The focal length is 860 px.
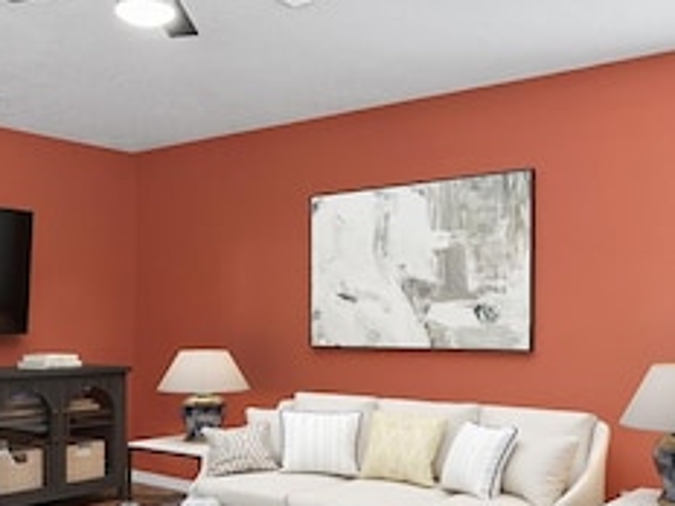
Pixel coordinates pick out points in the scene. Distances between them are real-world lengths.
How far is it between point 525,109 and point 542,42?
649mm

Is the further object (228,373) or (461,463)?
(228,373)

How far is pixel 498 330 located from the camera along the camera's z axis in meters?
5.03

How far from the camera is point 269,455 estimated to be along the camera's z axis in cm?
498

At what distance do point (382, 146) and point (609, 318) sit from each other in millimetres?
1778

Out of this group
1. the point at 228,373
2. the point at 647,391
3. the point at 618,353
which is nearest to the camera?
the point at 647,391

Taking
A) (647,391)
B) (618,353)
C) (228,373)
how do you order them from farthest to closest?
(228,373) > (618,353) > (647,391)

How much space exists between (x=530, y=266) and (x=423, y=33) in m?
1.46

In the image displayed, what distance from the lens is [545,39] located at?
14.5 feet

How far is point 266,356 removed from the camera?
607cm

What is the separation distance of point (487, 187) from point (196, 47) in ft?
6.02

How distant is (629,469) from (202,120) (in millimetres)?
3454

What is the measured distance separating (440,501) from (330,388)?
1731mm

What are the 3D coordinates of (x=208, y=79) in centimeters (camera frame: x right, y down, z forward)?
(-75, -97, 497)

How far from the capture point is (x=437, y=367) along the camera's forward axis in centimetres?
530

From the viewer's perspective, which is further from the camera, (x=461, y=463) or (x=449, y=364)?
(x=449, y=364)

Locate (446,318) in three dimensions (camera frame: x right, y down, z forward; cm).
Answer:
(63, 41, 523)

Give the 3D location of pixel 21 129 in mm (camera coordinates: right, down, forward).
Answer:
(-2249, -865, 6034)

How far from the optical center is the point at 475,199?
203 inches

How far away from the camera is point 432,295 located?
17.4 feet

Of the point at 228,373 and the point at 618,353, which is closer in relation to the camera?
the point at 618,353

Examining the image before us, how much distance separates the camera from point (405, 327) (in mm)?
5377

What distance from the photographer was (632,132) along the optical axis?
15.4ft
